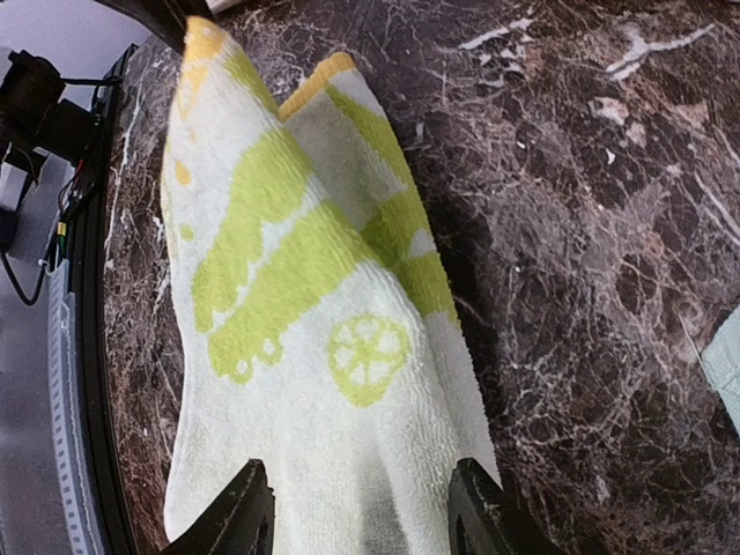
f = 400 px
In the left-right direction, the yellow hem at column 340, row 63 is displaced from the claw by 1.0 cm to the left.
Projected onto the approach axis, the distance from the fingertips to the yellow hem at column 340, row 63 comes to 13.8 cm.
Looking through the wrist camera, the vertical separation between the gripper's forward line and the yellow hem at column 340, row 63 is 10.7 cm up.
